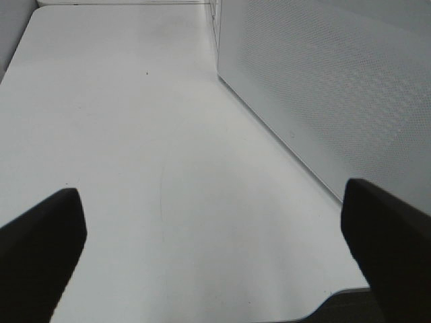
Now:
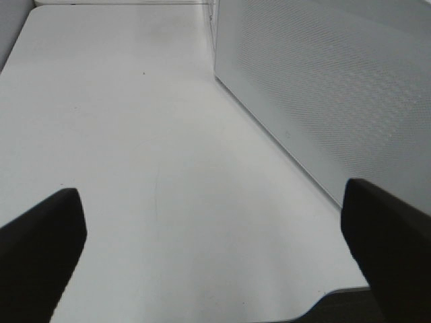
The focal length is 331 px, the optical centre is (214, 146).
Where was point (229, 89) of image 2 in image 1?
[233, 88]
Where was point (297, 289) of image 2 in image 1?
[302, 289]
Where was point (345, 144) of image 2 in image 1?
[349, 143]
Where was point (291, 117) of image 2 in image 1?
[294, 117]
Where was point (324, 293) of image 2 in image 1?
[331, 293]
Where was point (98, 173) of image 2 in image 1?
[102, 173]
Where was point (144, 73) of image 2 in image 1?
[147, 73]
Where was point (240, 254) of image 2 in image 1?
[245, 254]
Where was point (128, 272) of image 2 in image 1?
[132, 273]
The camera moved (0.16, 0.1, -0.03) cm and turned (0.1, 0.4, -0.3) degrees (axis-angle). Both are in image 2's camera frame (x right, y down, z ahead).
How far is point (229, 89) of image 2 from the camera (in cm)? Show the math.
In image 1: (233, 88)
Lens distortion: small
With the camera's turn undone = (233, 88) rotated by (-0.1, -0.4, 0.3) degrees = (231, 89)
Parallax in x = 231 - 229 = 2 px, too small to triangulate
Estimated depth: about 52.9 cm
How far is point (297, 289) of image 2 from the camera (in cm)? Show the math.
In image 1: (302, 289)
Lens distortion: small
With the camera's turn undone = (302, 289) rotated by (-0.1, -0.4, 0.3) degrees = (299, 290)
Parallax in x = 299 - 297 = 2 px, too small to triangulate
Estimated depth: about 35.3 cm
